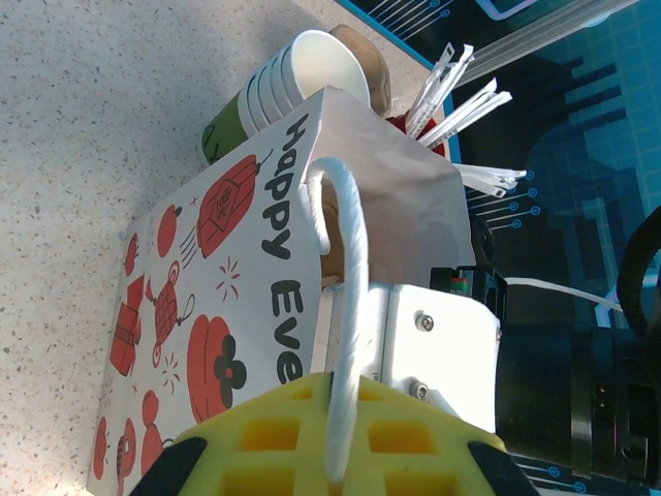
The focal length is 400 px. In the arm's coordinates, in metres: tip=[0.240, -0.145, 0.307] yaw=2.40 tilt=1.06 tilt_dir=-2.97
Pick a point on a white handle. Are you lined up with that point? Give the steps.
White handle: at (343, 408)
Spot straight below the gripper: (38, 372)
Error right in the picture ≈ -0.018 m (measured in the arm's xy plane; from this camera angle, the point appears right of the landing spot)
Error up in the picture ≈ 0.000 m
Picture right, in the arm's axes = (cos(yaw), sin(yaw)) = (cos(2.40), sin(2.40)) = (-0.737, 0.675)
Picture up, in the arm's axes = (-sin(yaw), cos(yaw)) = (-0.675, -0.737)
Move = error right * picture right + error up * picture up = -0.018 * (-0.737, 0.675) + 0.000 * (-0.675, -0.737) = (0.013, -0.012) m
Goal = tip + move = (0.240, -0.145) + (0.013, -0.012) = (0.253, -0.157) m
Length of the move = sqrt(0.013^2 + (-0.012)^2) = 0.018 m
Lined up (within 0.02 m)? 0.018 < 0.02, so yes
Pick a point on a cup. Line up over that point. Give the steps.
Cup: at (317, 61)
Spot straight below the gripper: (38, 372)
Error right in the picture ≈ 0.119 m
Error up in the picture ≈ 0.251 m
Picture right, in the arm's axes = (cos(yaw), sin(yaw)) = (cos(2.40), sin(2.40)) = (-0.737, 0.675)
Picture up, in the arm's axes = (-sin(yaw), cos(yaw)) = (-0.675, -0.737)
Move = error right * picture right + error up * picture up = 0.119 * (-0.737, 0.675) + 0.251 * (-0.675, -0.737) = (-0.257, -0.105) m
Goal = tip + move = (0.240, -0.145) + (-0.257, -0.105) = (-0.017, -0.250) m
Length of the move = sqrt((-0.257)^2 + (-0.105)^2) = 0.278 m
Already lined up (within 0.02 m)? 0.278 >= 0.02, so no
